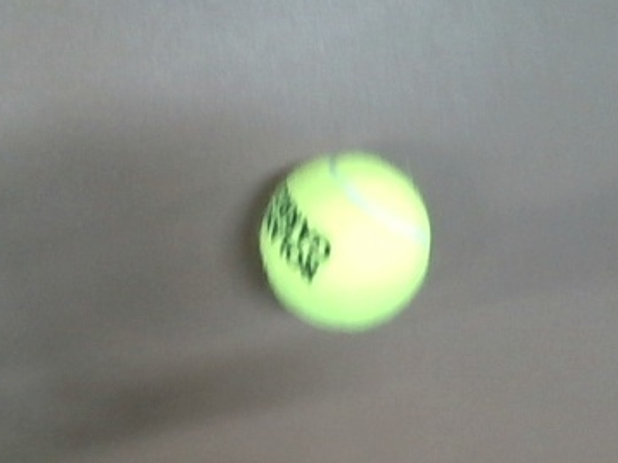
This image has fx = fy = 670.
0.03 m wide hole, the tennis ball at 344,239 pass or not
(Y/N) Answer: N
